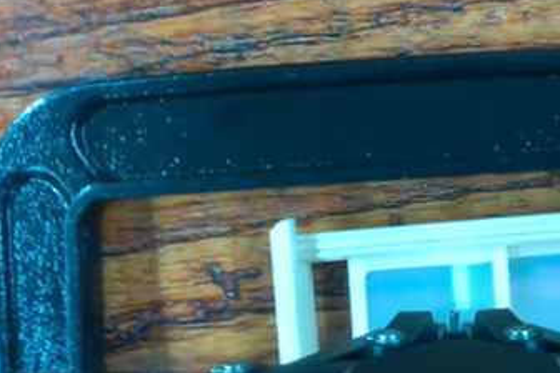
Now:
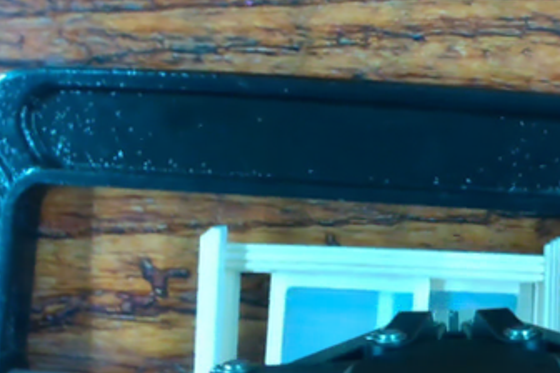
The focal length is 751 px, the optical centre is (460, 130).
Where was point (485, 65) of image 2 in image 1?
[528, 27]
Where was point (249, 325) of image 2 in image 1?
[328, 316]
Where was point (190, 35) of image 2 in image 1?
[229, 34]
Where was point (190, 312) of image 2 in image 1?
[266, 310]
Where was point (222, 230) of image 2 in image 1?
[290, 223]
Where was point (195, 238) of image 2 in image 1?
[262, 236]
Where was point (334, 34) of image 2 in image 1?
[372, 15]
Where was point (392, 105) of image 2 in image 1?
[442, 78]
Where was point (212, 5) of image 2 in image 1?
[247, 1]
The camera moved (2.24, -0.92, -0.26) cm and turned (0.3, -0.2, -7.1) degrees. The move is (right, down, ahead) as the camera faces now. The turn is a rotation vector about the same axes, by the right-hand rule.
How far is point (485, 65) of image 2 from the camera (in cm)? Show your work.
Same point in image 1: (528, 27)
Lens distortion: small
Corrected for the turn = (528, 27) rotated by (-0.3, 0.2, 7.1) degrees = (543, 40)
Parallax in x = 543 - 485 = 58 px
Pixels from centre = 543 - 460 = 83 px
Depth = (focal length * move right - pixels from centre * move ahead) / parallax = (751 * 2.24 - 83 * (-0.26)) / 58 = (1682.24 - (-21.58)) / 58 = 1703.82 / 58 = 29.4 cm
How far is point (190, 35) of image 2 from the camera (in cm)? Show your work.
Same point in image 1: (229, 34)
Lens distortion: small
Corrected for the turn = (229, 34) rotated by (-0.3, 0.2, 7.1) degrees = (245, 10)
Parallax in x = 245 - 190 = 55 px
Pixels from centre = 245 - 460 = -215 px
Depth = (focal length * move right - pixels from centre * move ahead) / parallax = (751 * 2.24 - (-215) * (-0.26)) / 55 = (1682.24 - 55.9) / 55 = 1626.34 / 55 = 29.6 cm
